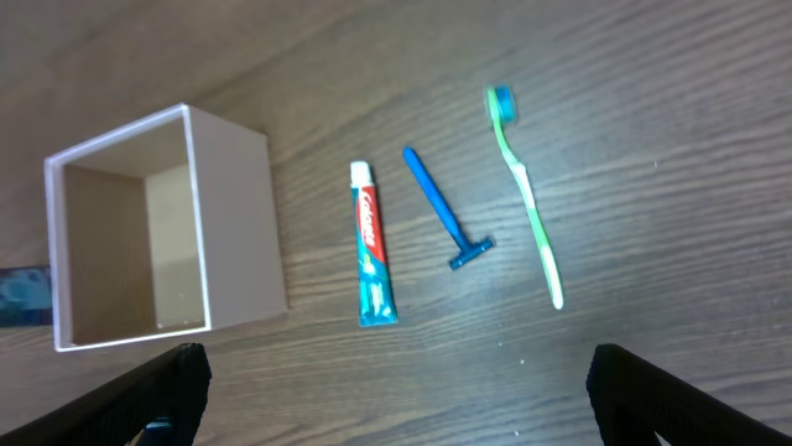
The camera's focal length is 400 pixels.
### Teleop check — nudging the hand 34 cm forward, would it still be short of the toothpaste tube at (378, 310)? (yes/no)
No

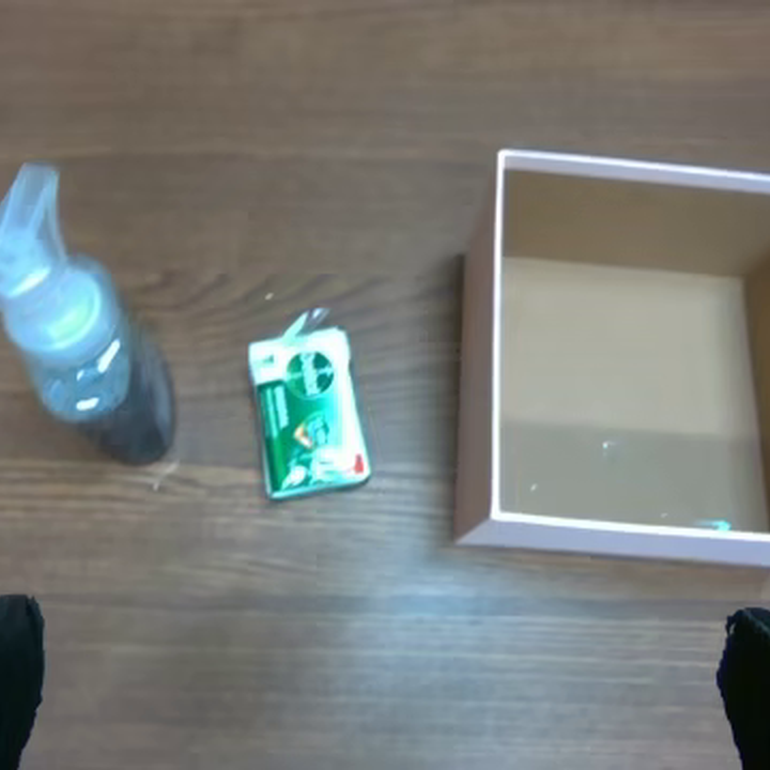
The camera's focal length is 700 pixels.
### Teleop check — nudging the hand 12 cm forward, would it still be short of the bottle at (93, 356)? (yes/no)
Yes

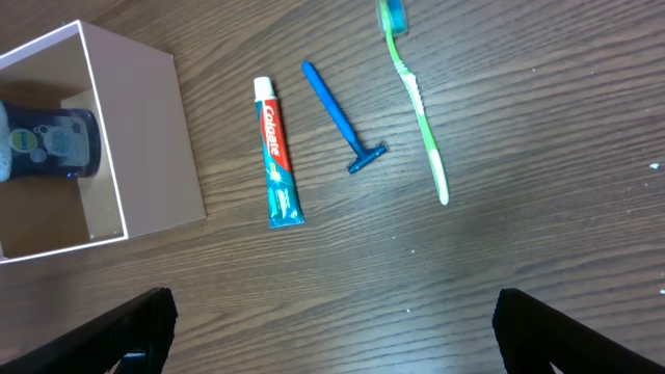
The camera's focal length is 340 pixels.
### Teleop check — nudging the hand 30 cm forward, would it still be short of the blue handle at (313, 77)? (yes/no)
No

